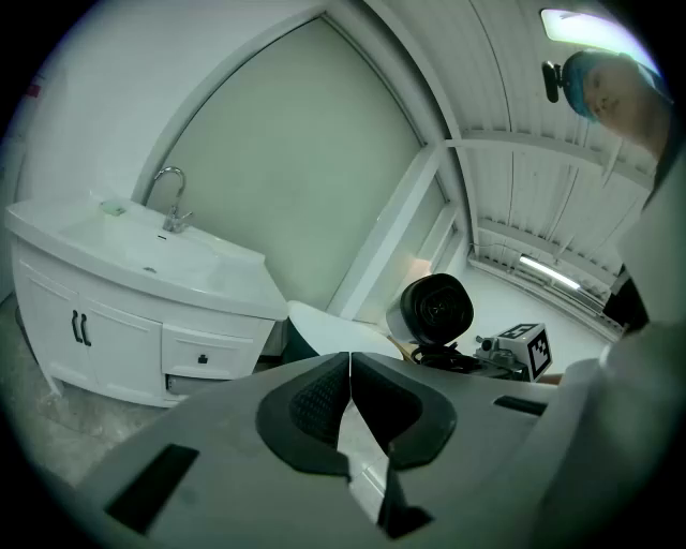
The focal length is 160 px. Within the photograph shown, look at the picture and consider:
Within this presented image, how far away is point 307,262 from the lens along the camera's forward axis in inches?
47.25

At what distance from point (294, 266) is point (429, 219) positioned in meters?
1.82

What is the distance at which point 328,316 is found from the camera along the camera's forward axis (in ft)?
4.14

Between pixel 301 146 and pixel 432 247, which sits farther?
pixel 432 247

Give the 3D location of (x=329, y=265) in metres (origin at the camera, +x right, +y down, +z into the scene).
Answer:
(-0.120, -0.070, 1.338)

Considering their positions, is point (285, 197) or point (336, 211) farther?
point (336, 211)

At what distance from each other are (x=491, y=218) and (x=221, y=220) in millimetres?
3480

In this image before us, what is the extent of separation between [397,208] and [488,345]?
138.2 centimetres

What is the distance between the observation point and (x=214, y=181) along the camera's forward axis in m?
0.65

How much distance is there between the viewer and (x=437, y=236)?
199.8 cm

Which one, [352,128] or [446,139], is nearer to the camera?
[352,128]

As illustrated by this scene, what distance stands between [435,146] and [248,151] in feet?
5.52

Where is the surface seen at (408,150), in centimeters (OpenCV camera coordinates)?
(63.4, -120.6, 129.5)

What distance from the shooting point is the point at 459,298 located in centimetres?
13.5

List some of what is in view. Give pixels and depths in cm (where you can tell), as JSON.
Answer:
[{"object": "dark round barrel", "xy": [432, 310], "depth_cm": 13.8}, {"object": "chrome tap", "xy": [173, 222]}, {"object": "white sink cabinet", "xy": [128, 281]}]

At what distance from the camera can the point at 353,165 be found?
1.07 metres

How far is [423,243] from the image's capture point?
2.08 m

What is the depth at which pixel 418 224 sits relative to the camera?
1841 mm
